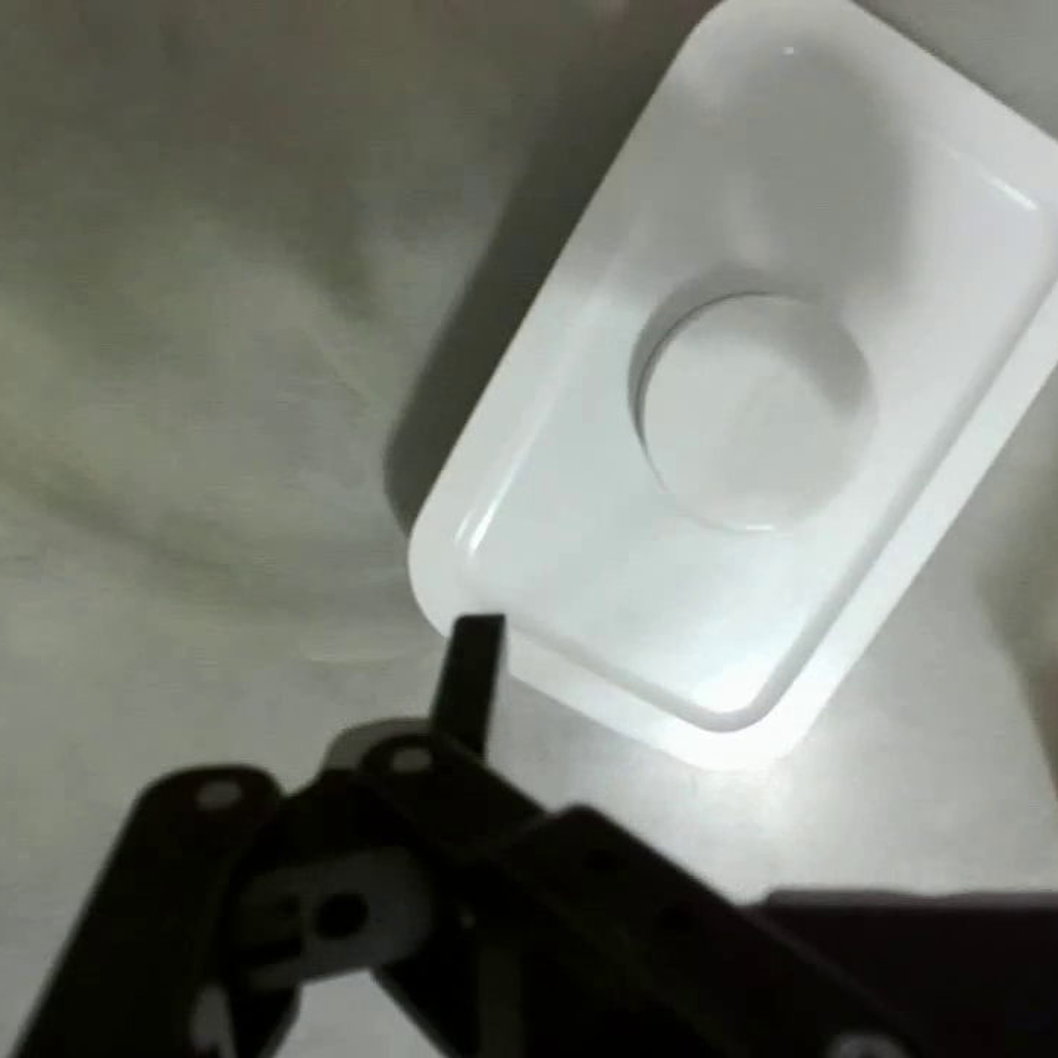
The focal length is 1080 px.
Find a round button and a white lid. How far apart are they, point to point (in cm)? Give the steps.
Round button: at (758, 387), depth ≈ 27.4 cm
White lid: at (823, 284), depth ≈ 26.8 cm
Offset across the image ≈ 2.9 cm
Depth offset = 27.4 - 26.8 = 0.6 cm
Straight-line distance = √(offset across the image² + depth offset²) = √(2.9² + 0.6²) = 3.0 cm
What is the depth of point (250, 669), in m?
0.287
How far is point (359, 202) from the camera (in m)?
0.258
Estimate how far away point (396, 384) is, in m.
0.270
